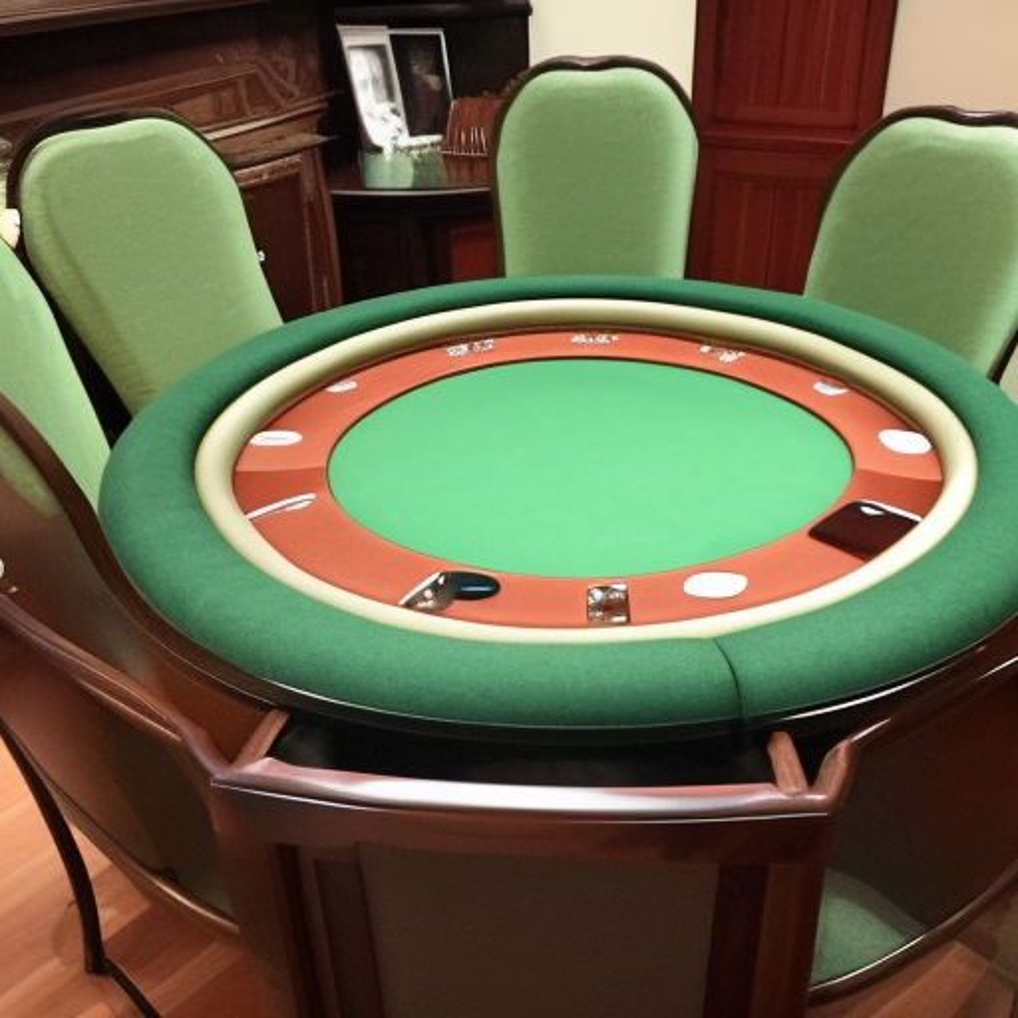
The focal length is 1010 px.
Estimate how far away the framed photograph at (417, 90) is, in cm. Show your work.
Opposite edges: (415, 29), (432, 136)
Physical size ≈ 37.8 cm
Size in pixels = √((432 − 415)² + (136 − 29)²) = 108 px
Distance = focal length × physical size / size in pixels = 1010 × 37.8 / 108 = 353.5 cm
